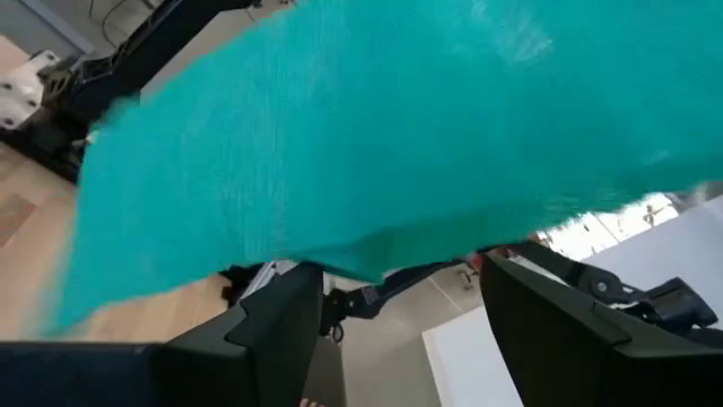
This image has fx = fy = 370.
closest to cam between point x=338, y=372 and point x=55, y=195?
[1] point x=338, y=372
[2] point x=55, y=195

[2]

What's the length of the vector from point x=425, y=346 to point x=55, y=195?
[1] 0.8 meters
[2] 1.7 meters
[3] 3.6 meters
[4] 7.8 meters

[3]

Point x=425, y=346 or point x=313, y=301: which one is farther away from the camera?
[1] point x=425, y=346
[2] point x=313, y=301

[1]

